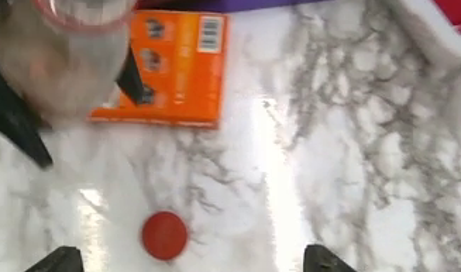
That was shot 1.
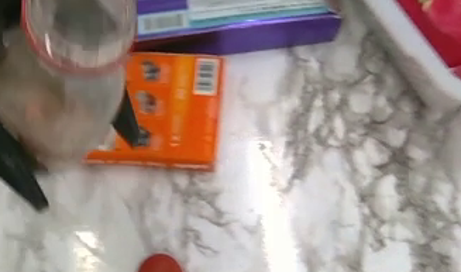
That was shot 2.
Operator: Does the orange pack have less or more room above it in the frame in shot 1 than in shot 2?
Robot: Less.
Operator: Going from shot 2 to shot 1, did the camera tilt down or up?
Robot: Down.
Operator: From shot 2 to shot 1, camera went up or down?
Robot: Down.
